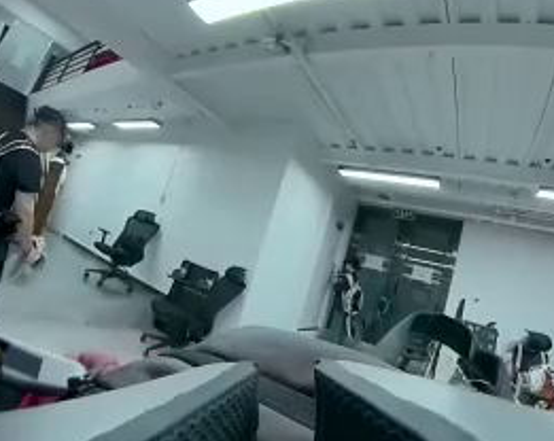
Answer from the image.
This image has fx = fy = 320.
How far off is pixel x=179, y=177 from whoever took this picture in cm? Answer: 446 cm
How far off is pixel x=476, y=66 from whoever took this picture in cm? Answer: 200 cm
How far off is pixel x=404, y=37 from whoever took this picture in cm? Answer: 185 cm
How far off is pixel x=378, y=34 from whoever took this picture in cm? Answer: 196 cm
